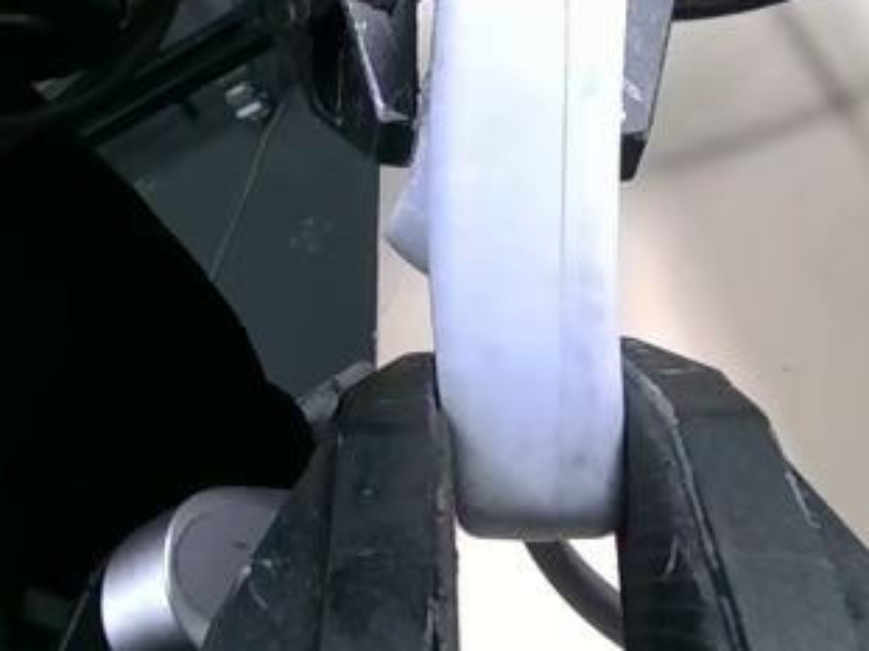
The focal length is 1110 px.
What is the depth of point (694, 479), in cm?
7.2
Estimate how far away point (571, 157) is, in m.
0.083
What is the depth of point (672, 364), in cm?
8.6
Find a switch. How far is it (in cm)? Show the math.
Pixel: (526, 143)
Endpoints: (426, 160), (618, 167)
Span in pixels = √((618 - 426)² + (167 - 160)²) = 192 px
Physical span ≈ 1.5 cm
Distance = focal length × physical span / span in pixels = 1110 × 1.5 / 192 = 8.7 cm
